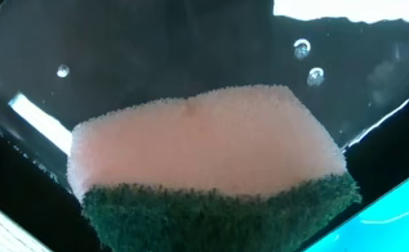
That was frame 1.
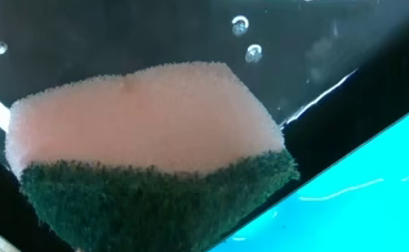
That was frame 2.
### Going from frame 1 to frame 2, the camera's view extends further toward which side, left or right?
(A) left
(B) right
B

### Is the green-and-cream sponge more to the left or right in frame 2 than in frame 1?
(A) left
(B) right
A

